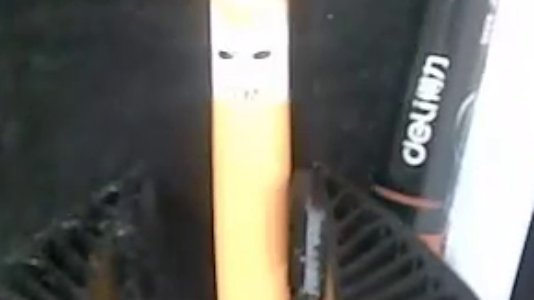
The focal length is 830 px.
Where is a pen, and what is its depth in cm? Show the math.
Pixel: (249, 30)
Opposite edges: (212, 90), (289, 89)
Size in pixels = sqrt((289 - 212)^2 + (90 - 89)^2) = 77 px
Actual size: about 1.2 cm
Distance = focal length * actual size / size in pixels = 830 * 1.2 / 77 = 12.9 cm
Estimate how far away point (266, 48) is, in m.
0.12
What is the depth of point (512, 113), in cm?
12.4
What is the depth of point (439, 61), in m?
0.12
